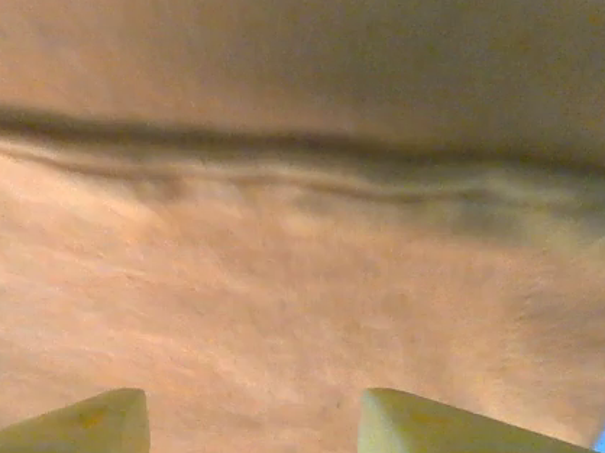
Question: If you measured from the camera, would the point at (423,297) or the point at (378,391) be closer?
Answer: The point at (378,391)

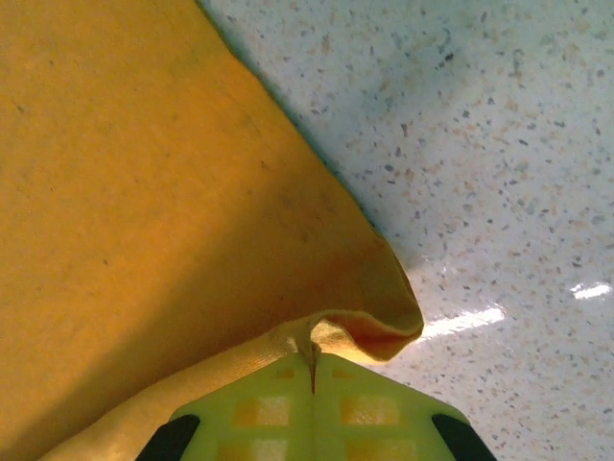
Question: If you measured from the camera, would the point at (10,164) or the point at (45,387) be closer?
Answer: The point at (10,164)

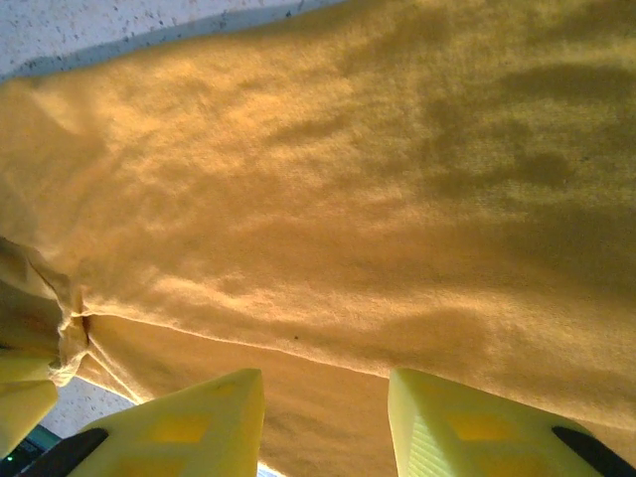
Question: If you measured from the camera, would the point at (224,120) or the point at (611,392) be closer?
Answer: The point at (611,392)

